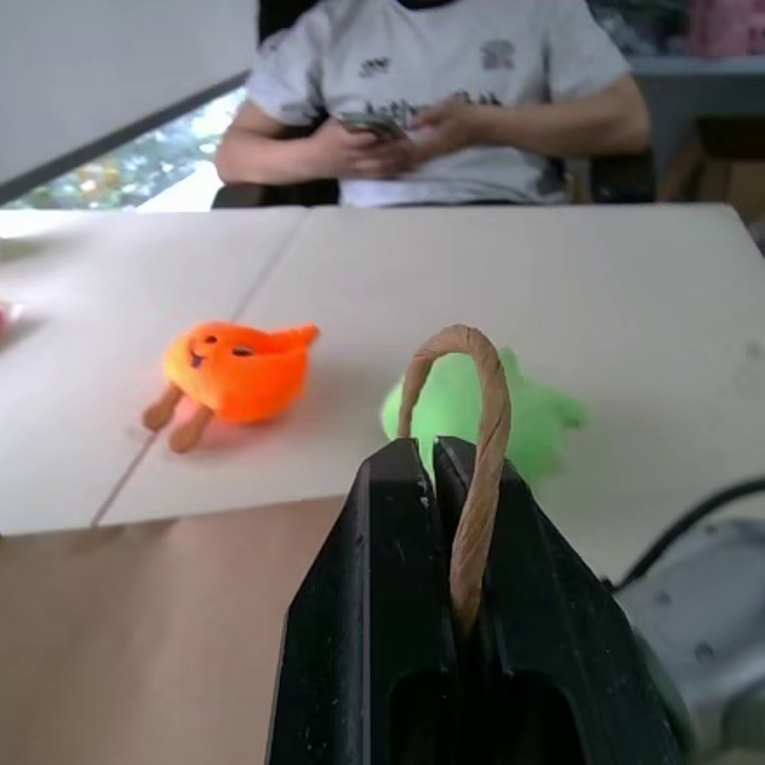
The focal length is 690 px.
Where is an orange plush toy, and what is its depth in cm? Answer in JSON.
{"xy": [242, 374], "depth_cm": 38.2}
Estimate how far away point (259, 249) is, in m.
0.641
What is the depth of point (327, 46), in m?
1.008
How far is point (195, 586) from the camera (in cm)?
30.4
